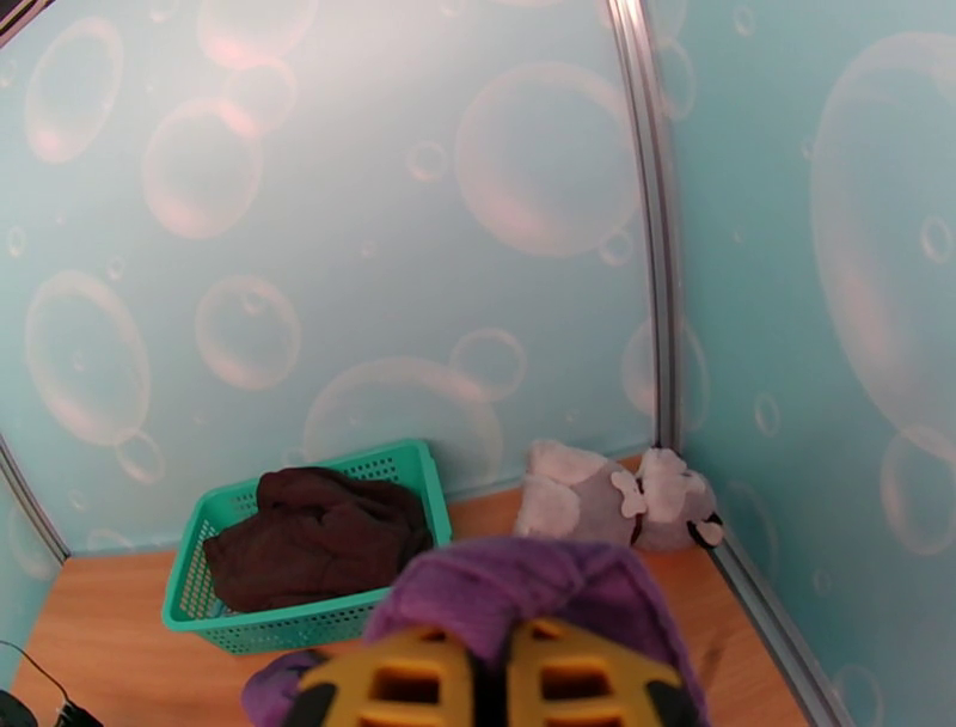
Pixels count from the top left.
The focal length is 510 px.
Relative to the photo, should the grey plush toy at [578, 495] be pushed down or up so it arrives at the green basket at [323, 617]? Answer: down
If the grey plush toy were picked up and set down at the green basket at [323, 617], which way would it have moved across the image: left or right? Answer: left
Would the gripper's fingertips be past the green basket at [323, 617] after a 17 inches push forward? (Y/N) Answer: Y
